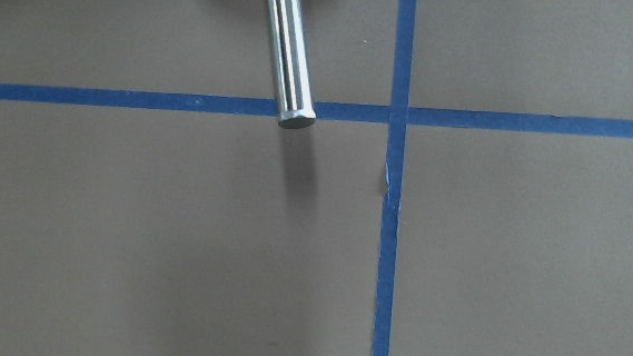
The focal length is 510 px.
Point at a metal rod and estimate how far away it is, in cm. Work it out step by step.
Position in the image: (296, 112)
Opposite edges: (271, 40), (304, 37)
Size in the image = √((304 - 271)² + (40 - 37)²) = 33 px
Physical size ≈ 1.6 cm
Depth = focal length · physical size / size in the image = 510 · 1.6 / 33 = 24.7 cm
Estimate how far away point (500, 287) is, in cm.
29.4
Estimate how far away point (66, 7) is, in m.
0.313
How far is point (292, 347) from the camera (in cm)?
30.3
